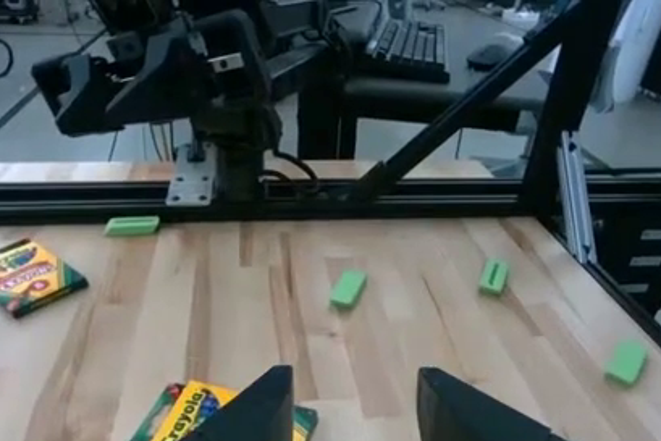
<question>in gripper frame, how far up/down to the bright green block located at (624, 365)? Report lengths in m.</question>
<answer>0.140 m down</answer>
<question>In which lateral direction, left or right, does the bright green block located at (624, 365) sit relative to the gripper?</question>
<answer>right</answer>
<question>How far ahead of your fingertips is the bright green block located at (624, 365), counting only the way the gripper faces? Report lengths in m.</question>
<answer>~0.277 m</answer>
